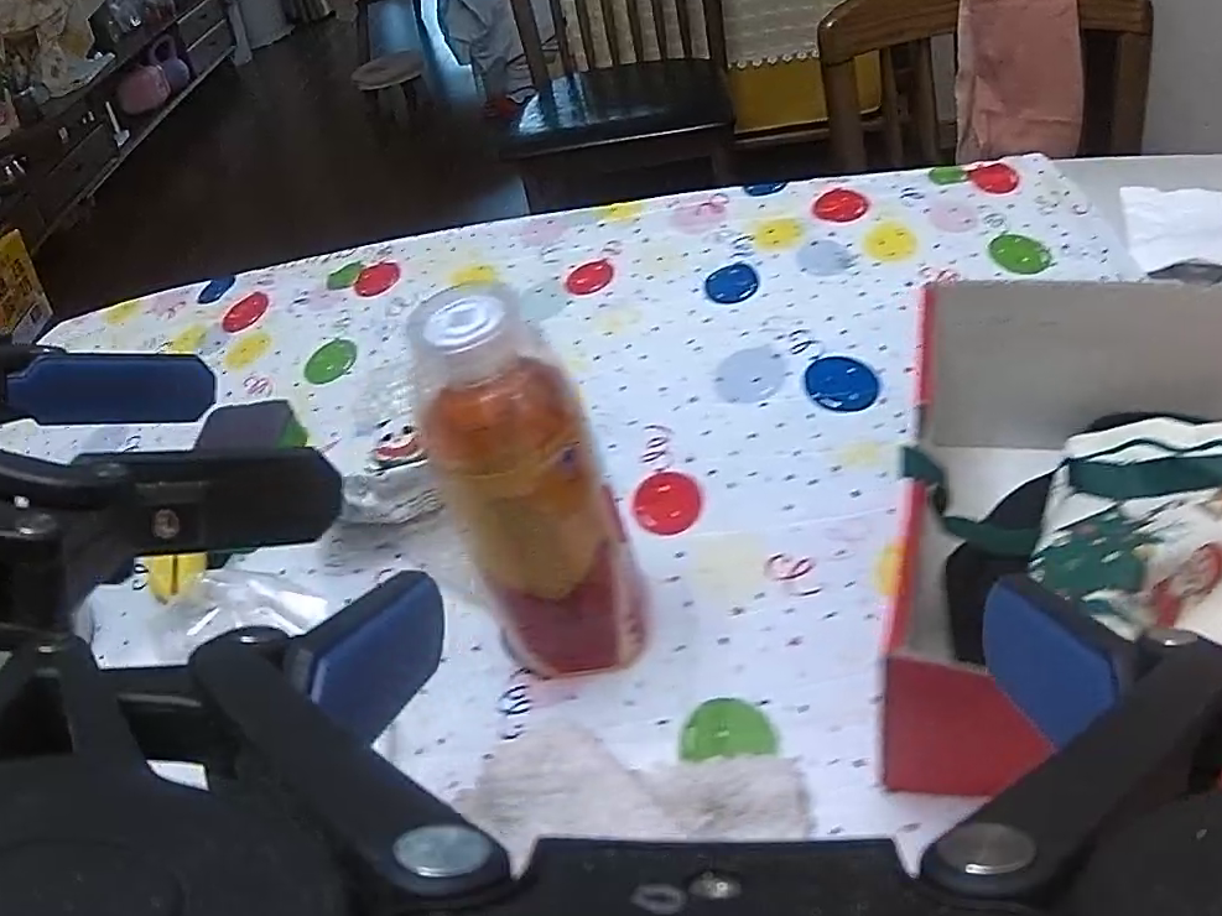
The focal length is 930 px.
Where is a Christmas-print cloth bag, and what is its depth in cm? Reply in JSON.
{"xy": [1173, 555], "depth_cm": 31.0}
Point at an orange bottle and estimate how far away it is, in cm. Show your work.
Location: (535, 505)
Edge pixels: (449, 508), (597, 457)
Size in pixels = sqrt((597 - 449)**2 + (508 - 457)**2) = 157 px
Actual size ~ 6.2 cm
Distance = focal length * actual size / size in pixels = 930 * 6.2 / 157 = 36.7 cm
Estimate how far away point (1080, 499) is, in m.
0.371
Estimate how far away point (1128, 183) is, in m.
0.682
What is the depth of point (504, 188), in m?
2.511
